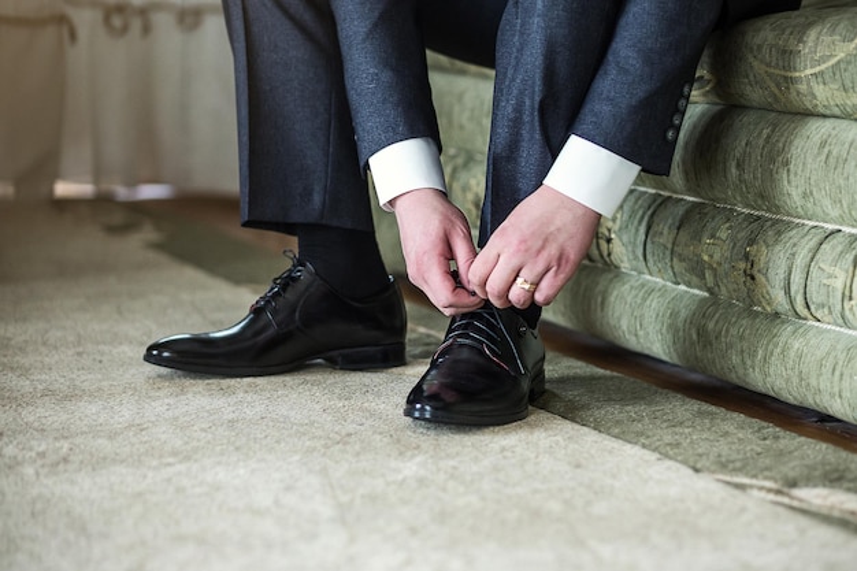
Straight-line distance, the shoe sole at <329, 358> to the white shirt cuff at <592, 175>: 0.43 m.
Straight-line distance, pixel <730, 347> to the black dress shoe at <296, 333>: 0.47 m.
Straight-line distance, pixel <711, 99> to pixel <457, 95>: 0.55 m.
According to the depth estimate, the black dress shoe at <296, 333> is 1.95 m from the camera.
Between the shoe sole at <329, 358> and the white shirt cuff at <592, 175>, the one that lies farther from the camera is the shoe sole.
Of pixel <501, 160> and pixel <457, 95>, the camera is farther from pixel <457, 95>.
